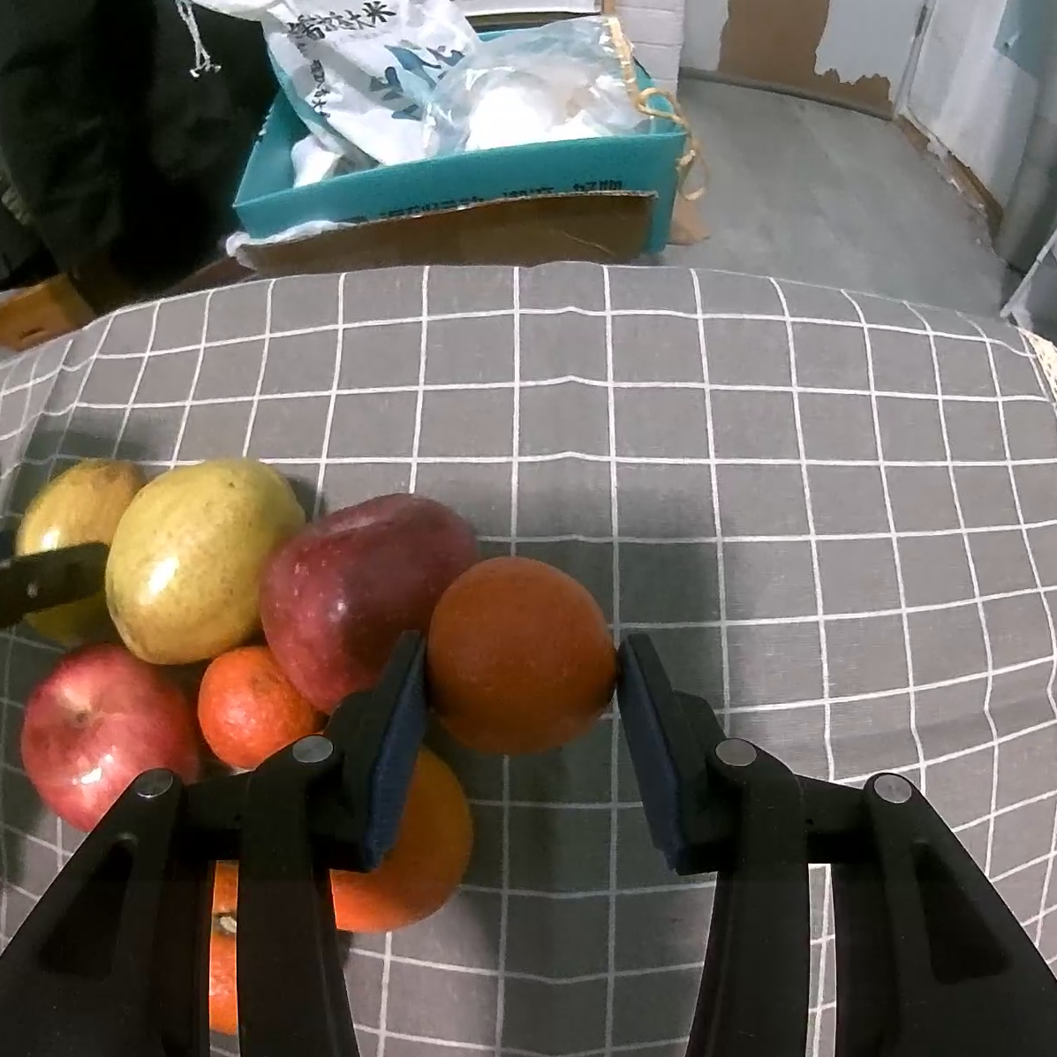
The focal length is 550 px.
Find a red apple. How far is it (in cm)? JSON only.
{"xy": [363, 577], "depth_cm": 13.6}
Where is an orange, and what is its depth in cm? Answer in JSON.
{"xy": [520, 657], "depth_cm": 10.0}
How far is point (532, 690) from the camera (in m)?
0.099
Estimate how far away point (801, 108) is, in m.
1.023
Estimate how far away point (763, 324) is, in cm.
21.3
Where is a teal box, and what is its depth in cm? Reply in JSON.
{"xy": [633, 162], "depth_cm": 34.1}
